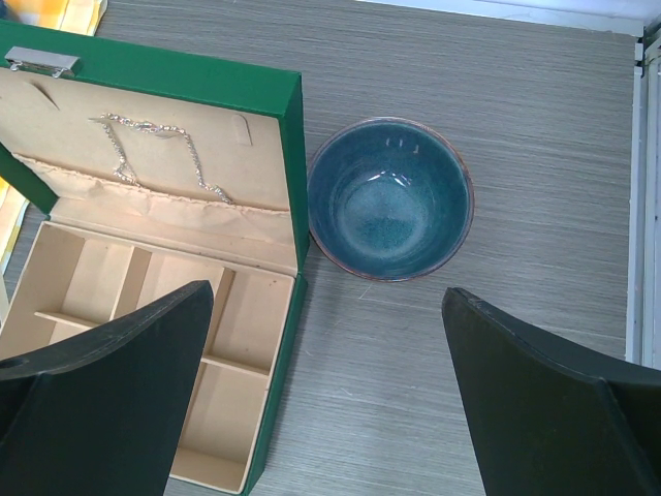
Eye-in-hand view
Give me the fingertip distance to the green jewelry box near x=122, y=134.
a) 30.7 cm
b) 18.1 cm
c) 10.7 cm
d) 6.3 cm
b

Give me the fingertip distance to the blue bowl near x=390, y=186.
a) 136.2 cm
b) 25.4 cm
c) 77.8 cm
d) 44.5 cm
b

